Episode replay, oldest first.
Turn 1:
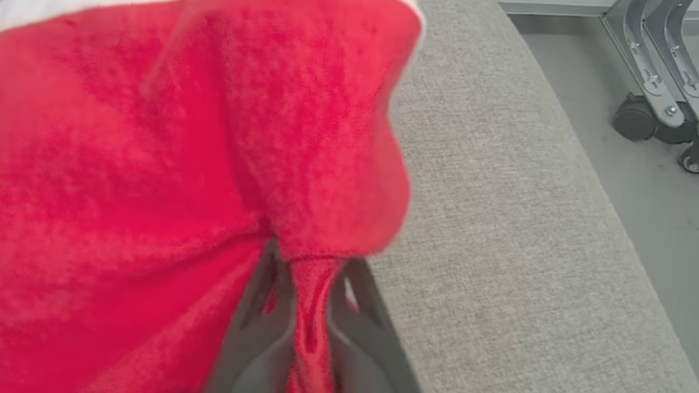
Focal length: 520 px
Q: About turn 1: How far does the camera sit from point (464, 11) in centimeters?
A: 26.4 cm
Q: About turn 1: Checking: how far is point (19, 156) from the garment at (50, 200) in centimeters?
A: 1.5 cm
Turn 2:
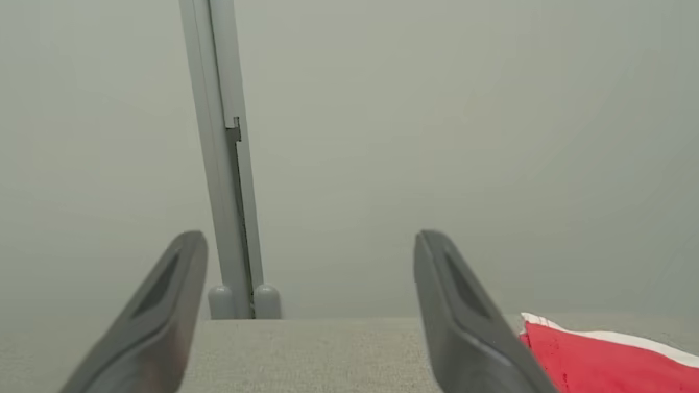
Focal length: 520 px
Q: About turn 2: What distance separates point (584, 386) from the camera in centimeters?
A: 28.7 cm
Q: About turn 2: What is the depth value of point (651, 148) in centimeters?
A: 70.4 cm
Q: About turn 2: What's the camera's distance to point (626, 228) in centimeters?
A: 73.8 cm
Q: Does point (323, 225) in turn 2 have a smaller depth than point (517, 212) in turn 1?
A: Nope
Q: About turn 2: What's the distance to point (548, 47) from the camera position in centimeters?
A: 66.9 cm
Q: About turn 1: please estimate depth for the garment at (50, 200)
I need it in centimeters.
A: 12.2 cm
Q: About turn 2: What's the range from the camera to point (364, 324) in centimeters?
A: 45.5 cm
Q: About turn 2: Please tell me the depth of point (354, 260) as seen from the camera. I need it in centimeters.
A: 76.0 cm
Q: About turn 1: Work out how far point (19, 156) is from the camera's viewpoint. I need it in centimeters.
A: 12.4 cm
